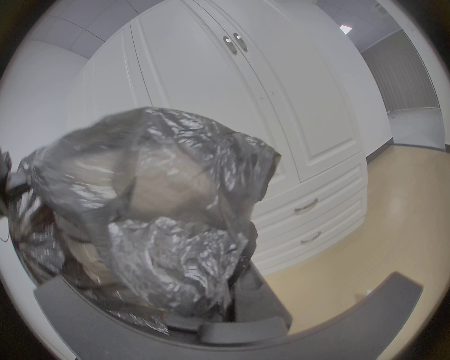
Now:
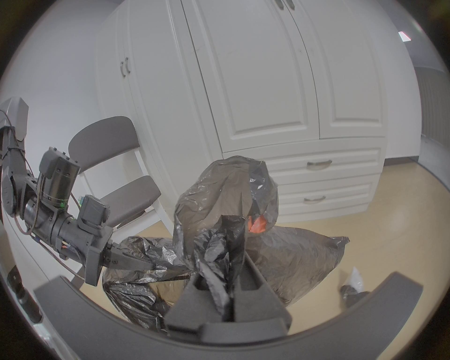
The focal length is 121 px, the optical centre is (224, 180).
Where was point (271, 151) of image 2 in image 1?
[255, 210]
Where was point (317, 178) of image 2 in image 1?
[308, 218]
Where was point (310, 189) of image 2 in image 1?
[304, 231]
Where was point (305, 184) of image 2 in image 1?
[298, 228]
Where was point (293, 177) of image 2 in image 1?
[284, 226]
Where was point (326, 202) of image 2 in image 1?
[323, 235]
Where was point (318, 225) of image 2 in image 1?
[322, 258]
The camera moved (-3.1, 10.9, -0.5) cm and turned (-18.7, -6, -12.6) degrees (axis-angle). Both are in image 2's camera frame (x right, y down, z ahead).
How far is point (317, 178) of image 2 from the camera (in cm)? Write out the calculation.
In image 1: (308, 218)
Lens distortion: too large to triangulate
Depth by eye ≈ 45.1 cm
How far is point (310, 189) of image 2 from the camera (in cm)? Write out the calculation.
In image 1: (304, 231)
Lens distortion: too large to triangulate
Depth by eye ≈ 48.6 cm
